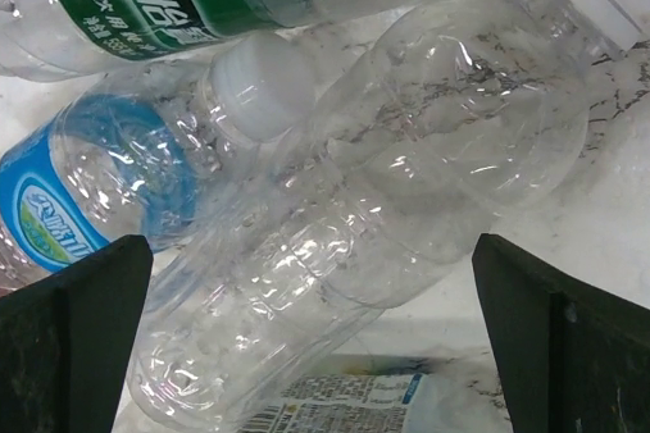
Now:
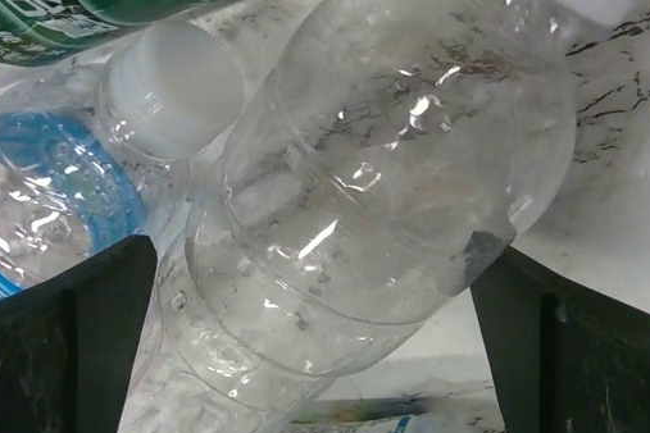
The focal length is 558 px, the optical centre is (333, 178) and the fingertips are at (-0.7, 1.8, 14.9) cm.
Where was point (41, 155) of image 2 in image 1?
[121, 134]
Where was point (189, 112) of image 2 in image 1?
[278, 102]
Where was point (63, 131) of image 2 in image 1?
[139, 116]
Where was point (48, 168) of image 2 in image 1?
[126, 145]
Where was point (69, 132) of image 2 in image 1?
[144, 118]
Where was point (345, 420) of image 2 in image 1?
[360, 374]
